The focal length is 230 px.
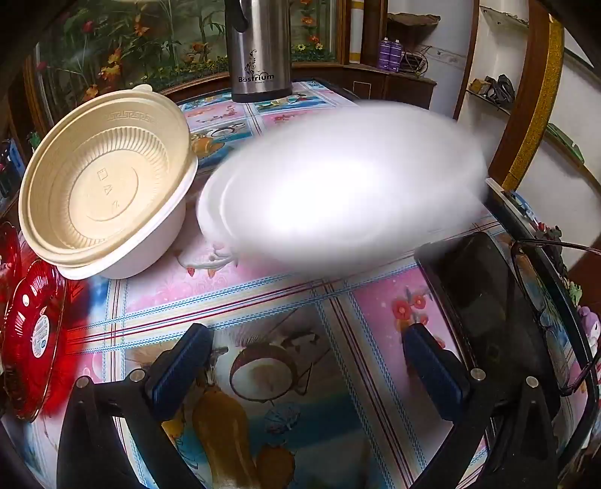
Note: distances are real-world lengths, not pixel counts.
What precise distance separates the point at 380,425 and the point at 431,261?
102mm

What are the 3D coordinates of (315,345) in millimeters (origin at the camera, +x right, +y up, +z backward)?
(4, -44, -111)

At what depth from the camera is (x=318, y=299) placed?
0.13 metres

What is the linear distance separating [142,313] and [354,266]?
13.9cm

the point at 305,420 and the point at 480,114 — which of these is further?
the point at 480,114

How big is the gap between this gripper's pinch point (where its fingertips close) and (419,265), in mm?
80

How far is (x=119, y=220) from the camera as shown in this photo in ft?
0.42

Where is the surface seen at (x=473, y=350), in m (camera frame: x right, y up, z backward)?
(0.096, -0.052, -0.100)

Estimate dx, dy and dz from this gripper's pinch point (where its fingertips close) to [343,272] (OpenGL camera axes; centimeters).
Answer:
(2.1, 2.8, -0.7)

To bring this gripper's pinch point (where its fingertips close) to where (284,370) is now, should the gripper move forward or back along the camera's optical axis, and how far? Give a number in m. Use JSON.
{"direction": "back", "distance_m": 0.026}

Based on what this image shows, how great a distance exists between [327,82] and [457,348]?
23.13 inches

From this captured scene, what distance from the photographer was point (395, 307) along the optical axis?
0.12 m

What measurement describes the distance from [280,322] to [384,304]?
0.06m

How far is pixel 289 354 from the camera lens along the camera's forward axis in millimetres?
108

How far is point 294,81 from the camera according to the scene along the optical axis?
18.11 inches

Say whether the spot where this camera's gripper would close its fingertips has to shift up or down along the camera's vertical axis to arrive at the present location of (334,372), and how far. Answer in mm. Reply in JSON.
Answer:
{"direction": "down", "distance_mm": 19}

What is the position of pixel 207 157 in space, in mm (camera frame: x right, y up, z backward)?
(-112, 115, -226)

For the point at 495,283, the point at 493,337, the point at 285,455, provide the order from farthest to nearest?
the point at 495,283 > the point at 493,337 > the point at 285,455

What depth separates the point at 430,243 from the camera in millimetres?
146

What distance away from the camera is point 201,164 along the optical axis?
0.21 metres

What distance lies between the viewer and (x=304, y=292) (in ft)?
0.42

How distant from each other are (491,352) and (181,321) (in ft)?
0.61

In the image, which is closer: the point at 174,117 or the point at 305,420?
the point at 305,420

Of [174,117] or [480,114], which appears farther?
[480,114]

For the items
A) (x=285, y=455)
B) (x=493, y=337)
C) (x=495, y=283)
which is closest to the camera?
(x=285, y=455)

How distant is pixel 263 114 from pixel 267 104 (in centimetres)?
6.9

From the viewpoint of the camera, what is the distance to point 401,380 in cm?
9.8
